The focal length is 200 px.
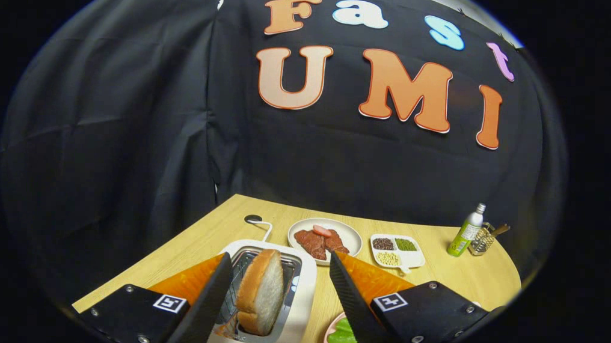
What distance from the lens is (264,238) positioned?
1.576 feet

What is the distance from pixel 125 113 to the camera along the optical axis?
412mm

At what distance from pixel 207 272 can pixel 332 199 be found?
0.739 metres

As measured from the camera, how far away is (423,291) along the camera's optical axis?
0.216ft

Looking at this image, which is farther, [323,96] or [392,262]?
[323,96]

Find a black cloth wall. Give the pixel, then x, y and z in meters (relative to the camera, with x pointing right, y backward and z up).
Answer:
(133, 131), at (-0.573, -0.462, 0.165)

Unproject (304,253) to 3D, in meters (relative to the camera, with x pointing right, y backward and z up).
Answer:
(0.001, -0.228, -0.118)

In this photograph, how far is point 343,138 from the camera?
0.734m

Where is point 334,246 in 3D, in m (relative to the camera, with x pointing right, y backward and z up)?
(0.078, -0.473, -0.221)

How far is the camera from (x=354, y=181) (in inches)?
30.24

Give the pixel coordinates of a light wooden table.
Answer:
[469,276]

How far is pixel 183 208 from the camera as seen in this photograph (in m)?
0.736

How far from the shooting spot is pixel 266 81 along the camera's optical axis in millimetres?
747

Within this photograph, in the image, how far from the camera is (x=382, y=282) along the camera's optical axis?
0.092m

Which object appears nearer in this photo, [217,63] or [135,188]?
[135,188]

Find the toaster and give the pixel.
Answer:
(258,336)

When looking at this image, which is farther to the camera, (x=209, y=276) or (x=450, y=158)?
(x=450, y=158)

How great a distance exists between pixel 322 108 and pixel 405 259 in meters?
0.652

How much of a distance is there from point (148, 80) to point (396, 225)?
1094 mm

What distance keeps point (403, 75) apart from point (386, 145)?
1.057 ft
